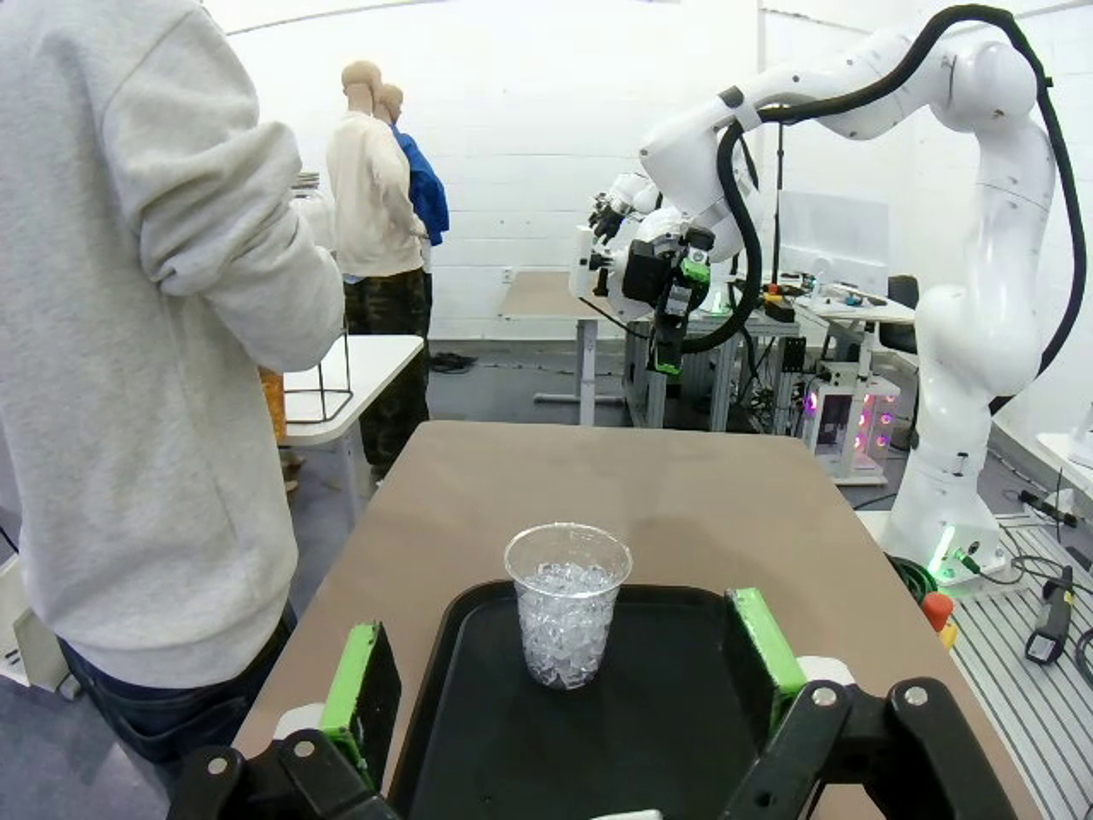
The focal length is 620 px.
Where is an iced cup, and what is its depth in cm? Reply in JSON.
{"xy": [566, 602], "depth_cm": 39.8}
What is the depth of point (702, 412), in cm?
294.3
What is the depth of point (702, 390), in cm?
294.1
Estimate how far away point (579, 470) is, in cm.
79.2
